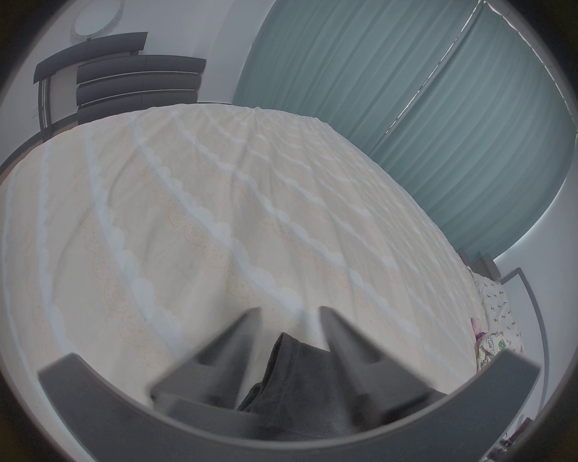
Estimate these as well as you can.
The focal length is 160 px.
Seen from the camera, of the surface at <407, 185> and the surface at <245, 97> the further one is the surface at <245, 97>.
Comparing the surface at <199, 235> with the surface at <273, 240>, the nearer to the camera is the surface at <199, 235>.
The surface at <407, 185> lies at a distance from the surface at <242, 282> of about 150 cm.
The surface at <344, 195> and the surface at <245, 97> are 210 cm apart.
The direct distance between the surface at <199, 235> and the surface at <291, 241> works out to 9 cm.
